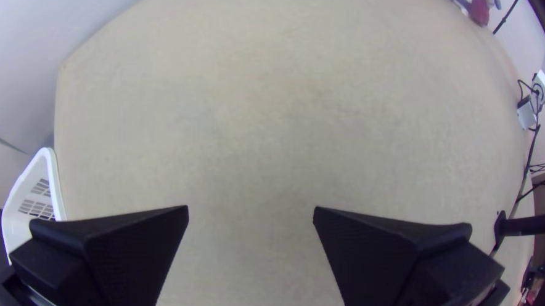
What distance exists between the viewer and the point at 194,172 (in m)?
0.209

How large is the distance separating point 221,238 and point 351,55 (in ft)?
0.879

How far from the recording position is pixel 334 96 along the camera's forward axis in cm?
22.9

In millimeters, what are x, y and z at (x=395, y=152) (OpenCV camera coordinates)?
(139, -1, 211)

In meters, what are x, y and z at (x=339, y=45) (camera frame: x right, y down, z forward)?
(0.093, -0.143, 0.250)

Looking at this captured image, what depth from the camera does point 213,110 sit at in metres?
0.227

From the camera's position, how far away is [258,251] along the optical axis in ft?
0.615

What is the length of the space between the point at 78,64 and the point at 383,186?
564 mm

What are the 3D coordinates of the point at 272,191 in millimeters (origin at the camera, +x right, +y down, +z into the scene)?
(0, 37, 203)

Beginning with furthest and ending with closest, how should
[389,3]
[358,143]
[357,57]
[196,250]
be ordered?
[389,3] > [357,57] > [358,143] > [196,250]

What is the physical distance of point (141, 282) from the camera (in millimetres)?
55

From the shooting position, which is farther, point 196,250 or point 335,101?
point 335,101

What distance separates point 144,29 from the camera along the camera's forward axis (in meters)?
0.277

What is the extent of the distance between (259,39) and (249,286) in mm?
292

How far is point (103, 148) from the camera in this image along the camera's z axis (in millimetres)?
220

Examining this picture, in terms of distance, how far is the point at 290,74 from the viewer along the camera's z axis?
237mm

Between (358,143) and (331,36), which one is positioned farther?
(331,36)

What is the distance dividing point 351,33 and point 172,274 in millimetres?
380

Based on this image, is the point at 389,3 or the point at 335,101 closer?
the point at 335,101

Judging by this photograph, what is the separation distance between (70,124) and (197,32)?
0.870 ft

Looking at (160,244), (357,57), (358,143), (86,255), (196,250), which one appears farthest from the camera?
(357,57)

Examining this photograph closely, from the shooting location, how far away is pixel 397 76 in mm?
238

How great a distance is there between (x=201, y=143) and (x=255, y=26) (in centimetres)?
18.2
